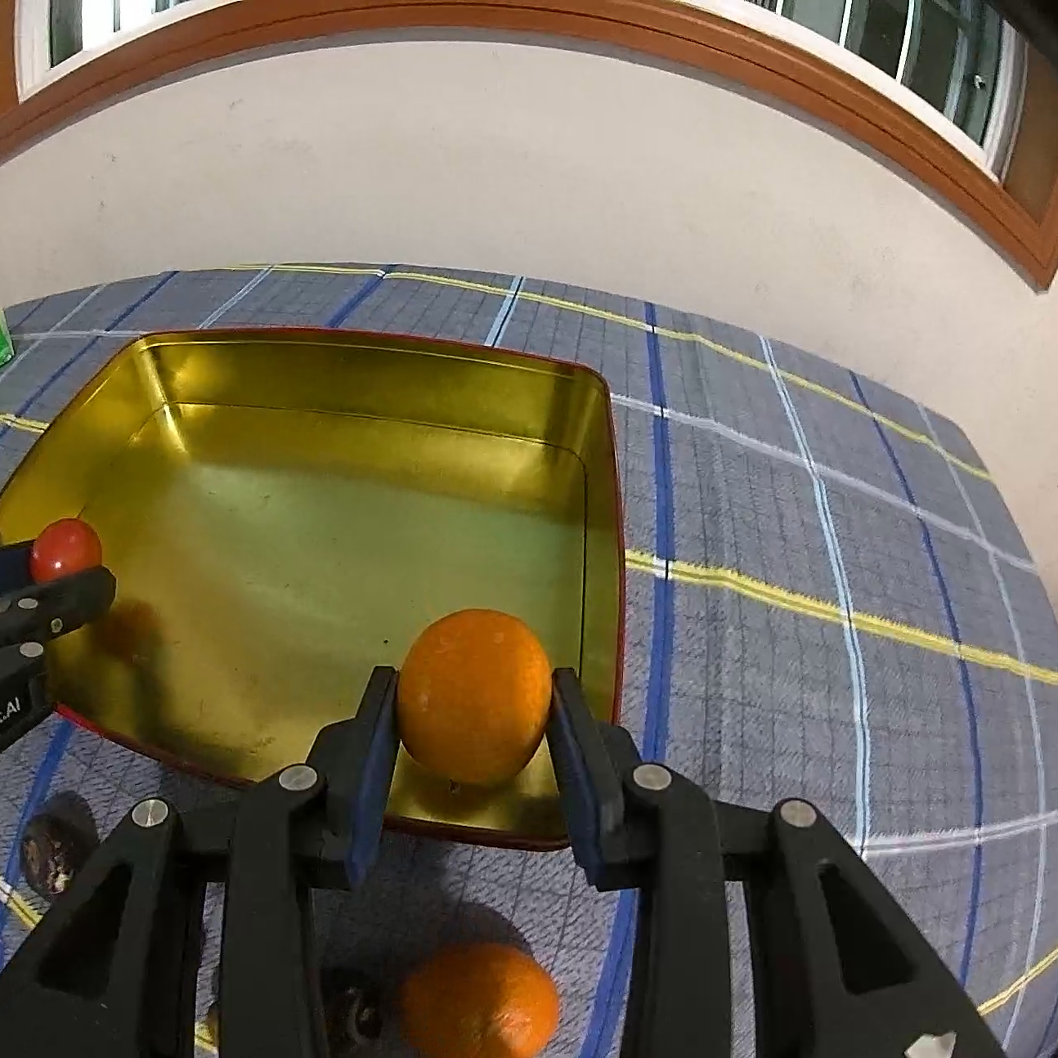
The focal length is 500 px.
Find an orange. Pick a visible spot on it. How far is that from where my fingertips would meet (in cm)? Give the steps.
Where the fingertips would meet: at (476, 693), depth ~ 12.9 cm
Orange: at (472, 697), depth ~ 9.9 cm
Forward = object depth - fingertip depth = 9.9 - 12.9 = -3.0 cm
Right of the fingertips ~ -0.1 cm
Down from the fingertips ~ -0.8 cm
Straight-line distance = sqrt(forward**2 + right**2 + down**2) = sqrt((-3.0)**2 + (-0.1)**2 + (-0.8)**2) = 3.1 cm
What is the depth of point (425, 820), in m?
0.136
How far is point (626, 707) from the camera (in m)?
0.163
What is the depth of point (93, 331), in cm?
29.9
